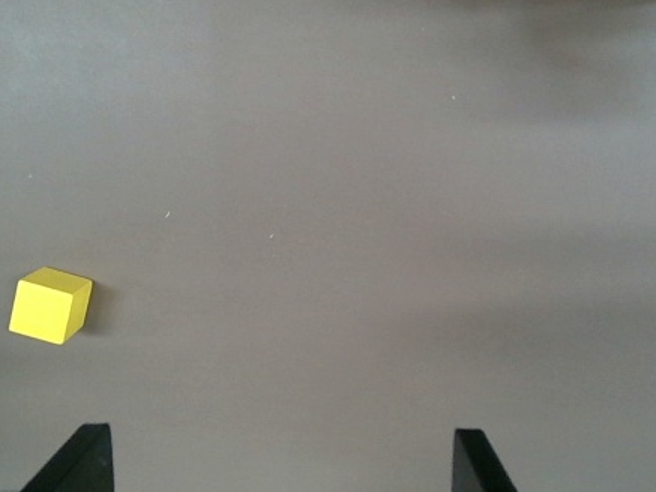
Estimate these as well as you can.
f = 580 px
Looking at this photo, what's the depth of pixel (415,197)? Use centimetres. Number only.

54.1

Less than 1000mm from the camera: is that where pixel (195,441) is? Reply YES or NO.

YES

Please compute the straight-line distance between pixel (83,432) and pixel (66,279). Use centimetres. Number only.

43.2

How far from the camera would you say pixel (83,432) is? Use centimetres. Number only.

14.7

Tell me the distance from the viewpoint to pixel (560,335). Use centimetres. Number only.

57.2

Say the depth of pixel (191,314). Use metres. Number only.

0.563

